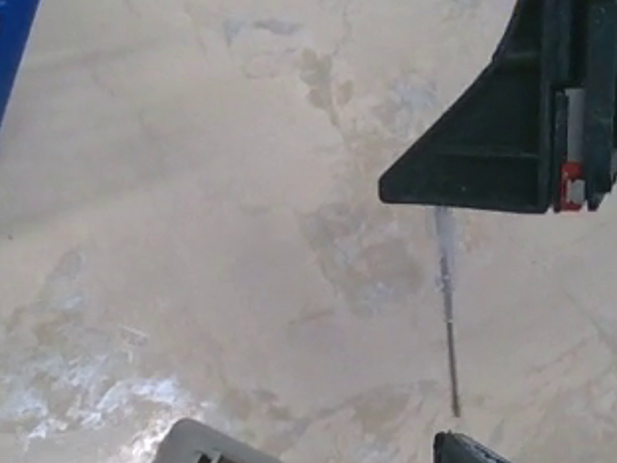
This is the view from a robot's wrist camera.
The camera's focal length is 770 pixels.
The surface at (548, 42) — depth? 310 mm.
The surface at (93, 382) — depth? 397 mm.
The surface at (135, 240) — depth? 455 mm.
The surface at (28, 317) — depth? 402 mm.
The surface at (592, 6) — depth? 301 mm.
